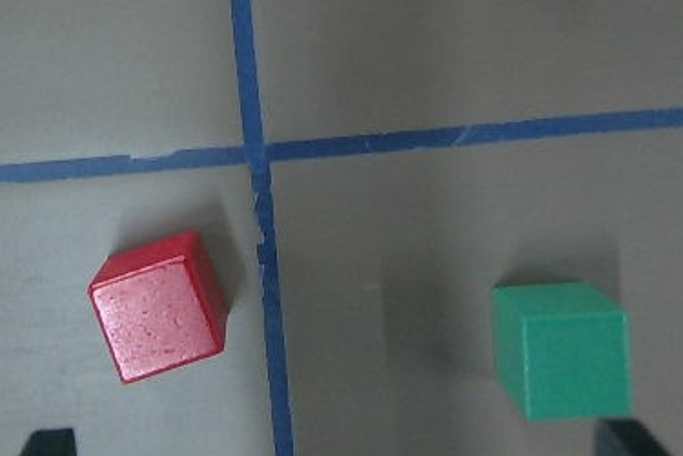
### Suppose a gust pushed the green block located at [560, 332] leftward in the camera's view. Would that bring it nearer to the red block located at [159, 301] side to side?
Yes

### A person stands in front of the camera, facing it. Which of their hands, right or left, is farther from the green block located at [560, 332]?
Right

